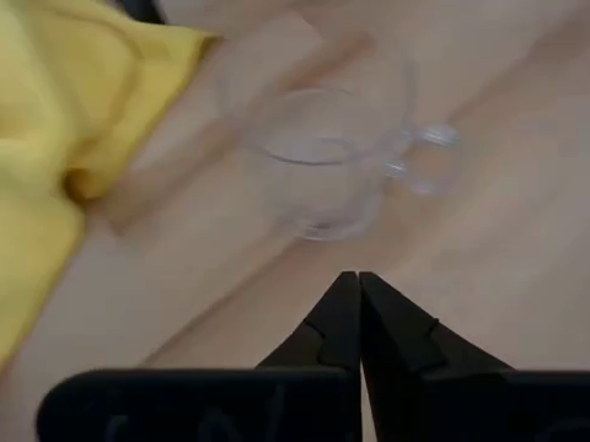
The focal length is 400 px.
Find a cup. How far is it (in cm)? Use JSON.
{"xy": [317, 98], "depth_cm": 23.8}
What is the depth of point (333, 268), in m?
0.207
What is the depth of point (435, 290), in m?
0.205
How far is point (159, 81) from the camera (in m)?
0.237
